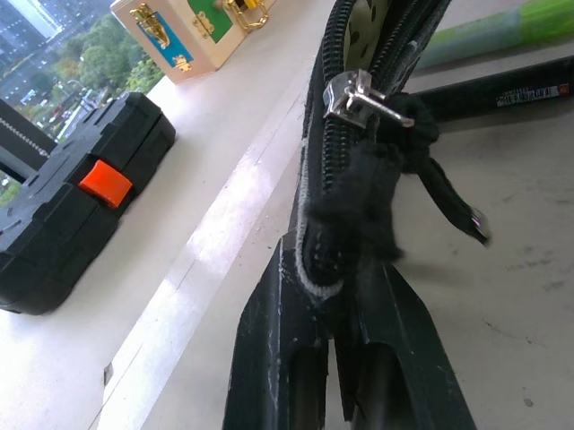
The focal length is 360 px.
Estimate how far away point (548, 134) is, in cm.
14.8
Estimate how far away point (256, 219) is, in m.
0.213
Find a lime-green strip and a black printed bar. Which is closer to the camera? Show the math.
Lime-green strip: pixel (502, 22), depth: about 18.8 cm
Black printed bar: pixel (512, 87), depth: about 15.4 cm
Compare the depths: 15.4 < 18.8
Closer to the camera: black printed bar
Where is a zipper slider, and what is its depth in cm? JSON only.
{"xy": [352, 95], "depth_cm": 7.5}
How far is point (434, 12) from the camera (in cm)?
9.7
